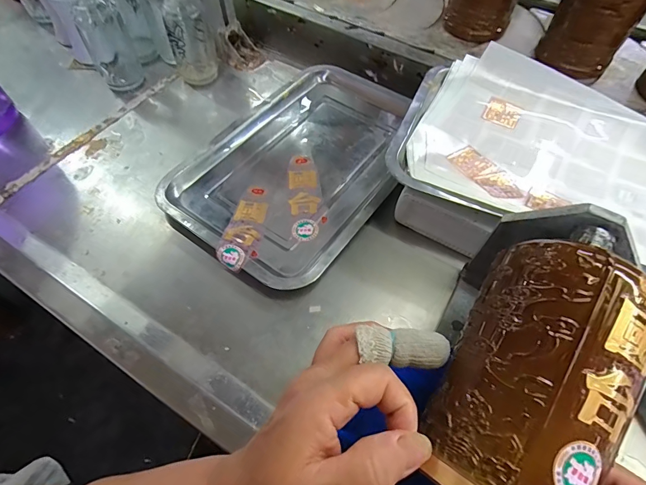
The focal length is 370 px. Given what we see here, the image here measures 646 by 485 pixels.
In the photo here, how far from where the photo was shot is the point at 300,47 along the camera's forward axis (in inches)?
21.88

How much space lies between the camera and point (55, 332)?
2.957ft

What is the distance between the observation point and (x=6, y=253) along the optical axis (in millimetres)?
344

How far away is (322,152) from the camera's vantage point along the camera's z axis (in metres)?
0.442

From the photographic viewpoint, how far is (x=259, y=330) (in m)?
0.323

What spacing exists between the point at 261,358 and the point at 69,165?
0.319m

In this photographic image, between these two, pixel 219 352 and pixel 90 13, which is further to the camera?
pixel 90 13

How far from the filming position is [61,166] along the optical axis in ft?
1.384

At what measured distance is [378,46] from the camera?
49.3cm

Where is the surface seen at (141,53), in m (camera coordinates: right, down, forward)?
(-0.242, -0.251, 0.496)

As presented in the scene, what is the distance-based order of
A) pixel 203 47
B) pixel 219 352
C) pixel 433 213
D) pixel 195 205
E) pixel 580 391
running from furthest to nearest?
pixel 203 47 > pixel 195 205 > pixel 433 213 > pixel 219 352 > pixel 580 391

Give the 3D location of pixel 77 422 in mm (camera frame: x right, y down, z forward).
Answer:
(-548, 401, 831)

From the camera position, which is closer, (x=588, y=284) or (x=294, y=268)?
(x=588, y=284)

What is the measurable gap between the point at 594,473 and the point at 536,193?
243 mm

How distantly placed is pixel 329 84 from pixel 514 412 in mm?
441

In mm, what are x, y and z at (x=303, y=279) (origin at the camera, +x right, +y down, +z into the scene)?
(-18, 33, 339)

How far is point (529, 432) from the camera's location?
0.173 metres

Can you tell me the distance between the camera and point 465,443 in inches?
7.21

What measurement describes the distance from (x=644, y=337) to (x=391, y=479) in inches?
5.60

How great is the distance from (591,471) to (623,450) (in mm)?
165

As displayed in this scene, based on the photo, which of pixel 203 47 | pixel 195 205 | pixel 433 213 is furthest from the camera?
pixel 203 47

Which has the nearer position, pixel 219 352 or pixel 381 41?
pixel 219 352

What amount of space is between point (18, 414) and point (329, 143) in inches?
34.94
